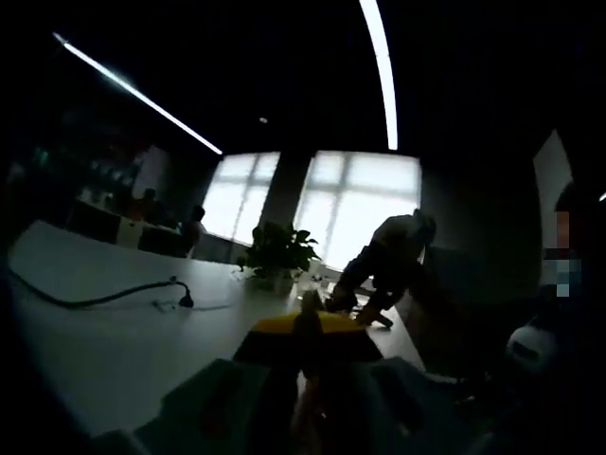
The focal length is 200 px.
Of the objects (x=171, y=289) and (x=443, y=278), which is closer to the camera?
(x=171, y=289)

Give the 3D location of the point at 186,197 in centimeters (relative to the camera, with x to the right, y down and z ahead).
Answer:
(-319.8, -68.9, 441.4)

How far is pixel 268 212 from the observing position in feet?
10.908

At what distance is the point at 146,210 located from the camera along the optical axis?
7.875 feet

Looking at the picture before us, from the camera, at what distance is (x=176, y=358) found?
195mm

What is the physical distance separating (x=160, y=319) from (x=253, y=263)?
0.779 meters

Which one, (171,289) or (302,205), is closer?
(171,289)

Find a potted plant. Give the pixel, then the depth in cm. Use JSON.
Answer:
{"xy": [277, 250], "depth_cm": 106.6}

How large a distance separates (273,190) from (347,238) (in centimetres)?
157.7

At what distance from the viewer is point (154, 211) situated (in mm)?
2580

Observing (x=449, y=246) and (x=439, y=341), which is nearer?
(x=439, y=341)

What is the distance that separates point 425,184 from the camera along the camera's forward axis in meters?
2.469

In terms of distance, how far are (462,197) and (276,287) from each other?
2.753 m

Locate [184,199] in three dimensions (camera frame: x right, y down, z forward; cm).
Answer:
(-325.0, -64.0, 439.8)

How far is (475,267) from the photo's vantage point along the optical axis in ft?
5.638

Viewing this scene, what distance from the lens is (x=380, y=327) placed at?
2.194 feet

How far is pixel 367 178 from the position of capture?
2.840 meters

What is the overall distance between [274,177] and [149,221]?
235.4cm
